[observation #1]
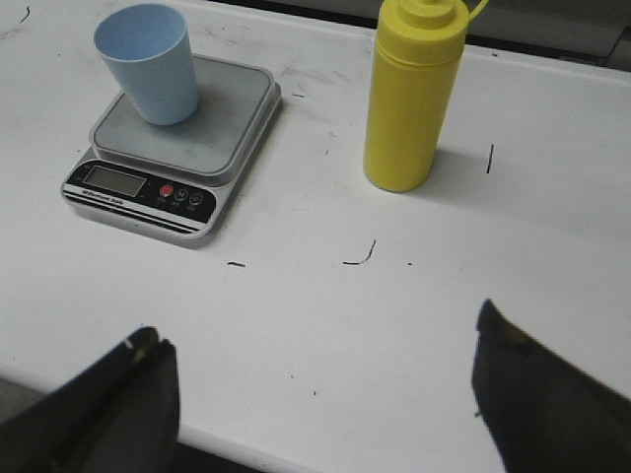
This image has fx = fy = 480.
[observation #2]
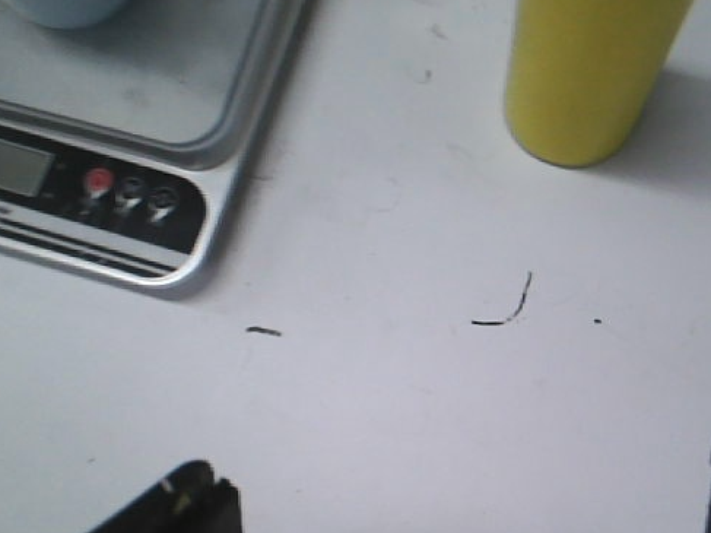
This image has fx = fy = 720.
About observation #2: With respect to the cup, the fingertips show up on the left side of the frame.
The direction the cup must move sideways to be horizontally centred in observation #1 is right.
